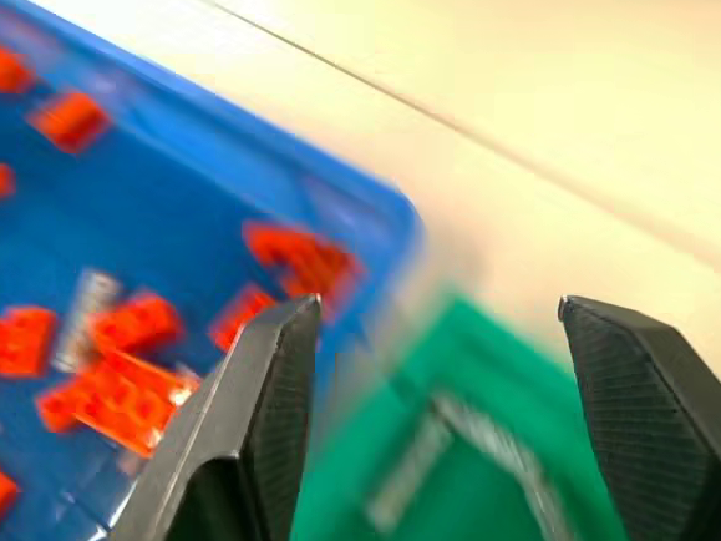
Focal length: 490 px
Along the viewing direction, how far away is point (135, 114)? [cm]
Estimated at 27.0 centimetres.
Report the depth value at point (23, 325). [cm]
It's roughly 22.2 centimetres from the lens.
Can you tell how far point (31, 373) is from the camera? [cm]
Close to 21.1 centimetres.
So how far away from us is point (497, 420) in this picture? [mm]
The camera is 180 millimetres from point (497, 420).
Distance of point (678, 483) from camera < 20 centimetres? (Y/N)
Y.
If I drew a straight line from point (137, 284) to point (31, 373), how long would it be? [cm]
Close to 5.6 centimetres.
